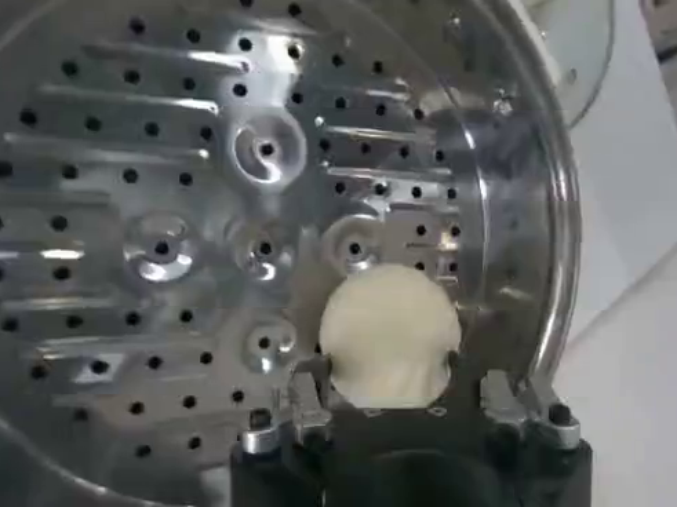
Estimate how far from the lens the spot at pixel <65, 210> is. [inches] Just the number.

8.4

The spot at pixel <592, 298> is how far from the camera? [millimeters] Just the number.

515

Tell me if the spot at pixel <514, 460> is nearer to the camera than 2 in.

Nope

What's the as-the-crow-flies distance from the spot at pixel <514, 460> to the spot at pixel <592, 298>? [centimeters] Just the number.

47.3

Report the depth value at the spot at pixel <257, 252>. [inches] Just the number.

9.5

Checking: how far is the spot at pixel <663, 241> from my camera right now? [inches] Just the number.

21.7

